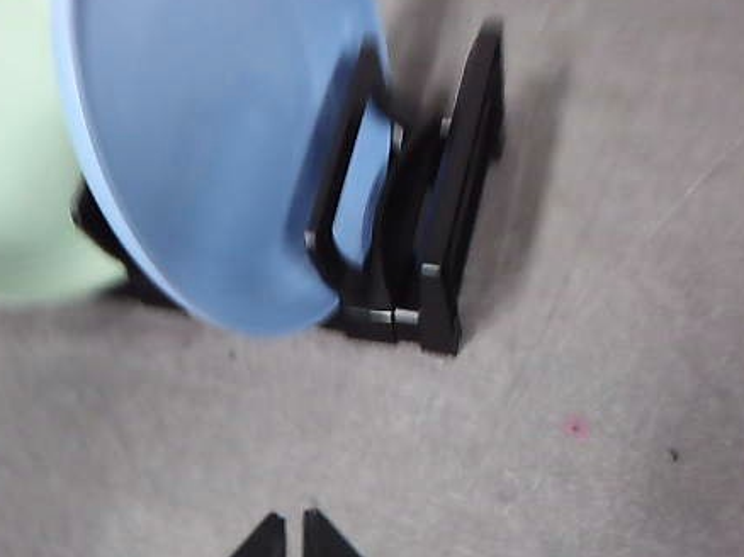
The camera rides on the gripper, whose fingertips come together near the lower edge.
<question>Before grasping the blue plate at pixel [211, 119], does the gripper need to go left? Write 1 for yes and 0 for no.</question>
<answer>1</answer>
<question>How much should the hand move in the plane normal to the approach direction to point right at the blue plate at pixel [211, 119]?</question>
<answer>3.1 centimeters left and 5.0 centimeters up</answer>
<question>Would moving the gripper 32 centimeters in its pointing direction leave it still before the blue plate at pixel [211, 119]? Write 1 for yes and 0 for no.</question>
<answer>0</answer>
